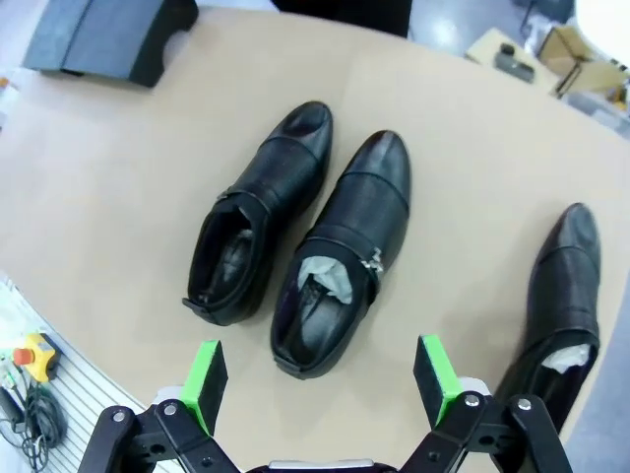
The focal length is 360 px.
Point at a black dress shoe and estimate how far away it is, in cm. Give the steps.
Position in the image: (281, 181)
Edge pixels: (226, 191), (287, 224)
Size in pixels = √((287 − 226)² + (224 − 191)²) = 69 px
Real size ≈ 6.9 cm
Depth = focal length × real size ÷ size in pixels = 360 × 6.9 ÷ 69 = 36.0 cm
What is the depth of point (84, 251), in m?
0.461
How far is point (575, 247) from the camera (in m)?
0.307
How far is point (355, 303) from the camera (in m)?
0.302
